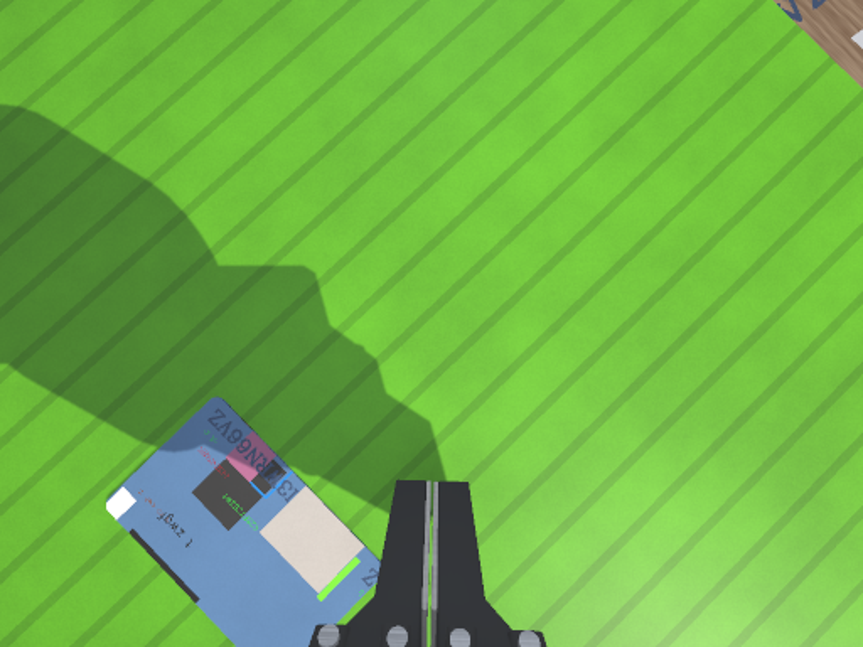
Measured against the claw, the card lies left.
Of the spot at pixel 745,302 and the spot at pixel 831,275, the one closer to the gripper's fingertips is the spot at pixel 745,302.
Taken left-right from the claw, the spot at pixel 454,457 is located 8 mm to the right.
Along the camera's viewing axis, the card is 148 mm out.
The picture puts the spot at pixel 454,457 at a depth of 151 mm.
